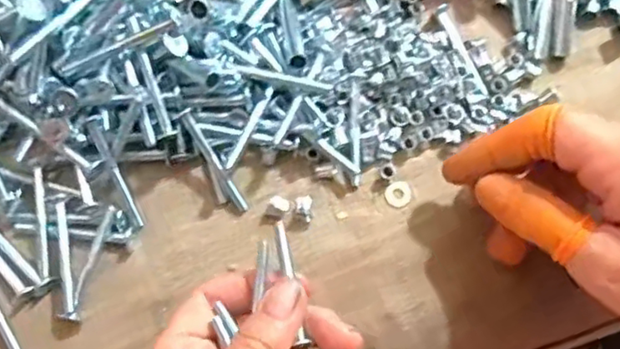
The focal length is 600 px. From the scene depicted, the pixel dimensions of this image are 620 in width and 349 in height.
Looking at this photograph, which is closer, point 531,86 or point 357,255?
point 357,255

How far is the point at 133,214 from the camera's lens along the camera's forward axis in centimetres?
28.9

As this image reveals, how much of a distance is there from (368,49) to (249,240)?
0.374ft

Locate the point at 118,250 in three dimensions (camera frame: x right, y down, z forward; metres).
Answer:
(-0.093, 0.037, 0.287)

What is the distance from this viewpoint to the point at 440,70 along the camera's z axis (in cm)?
32.1

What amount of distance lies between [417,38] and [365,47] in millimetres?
31

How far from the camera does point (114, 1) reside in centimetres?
28.8

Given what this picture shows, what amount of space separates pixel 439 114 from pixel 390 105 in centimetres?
2.6

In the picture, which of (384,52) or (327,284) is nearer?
(327,284)

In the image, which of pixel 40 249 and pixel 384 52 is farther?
pixel 384 52

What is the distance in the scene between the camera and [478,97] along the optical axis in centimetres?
31.6

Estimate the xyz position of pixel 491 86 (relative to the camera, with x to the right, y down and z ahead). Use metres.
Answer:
(0.095, -0.045, 0.322)

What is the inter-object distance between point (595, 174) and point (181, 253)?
7.30 inches

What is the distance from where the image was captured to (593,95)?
0.324m

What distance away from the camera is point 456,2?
34.4 cm

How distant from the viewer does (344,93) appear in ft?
0.996

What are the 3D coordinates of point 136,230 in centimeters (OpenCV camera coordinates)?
(-8.4, 2.8, 28.9)

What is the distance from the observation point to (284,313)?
23.8 centimetres

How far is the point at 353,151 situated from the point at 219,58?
79 millimetres

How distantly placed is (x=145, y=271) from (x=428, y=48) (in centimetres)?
18.4

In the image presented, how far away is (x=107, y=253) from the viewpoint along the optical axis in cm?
28.7
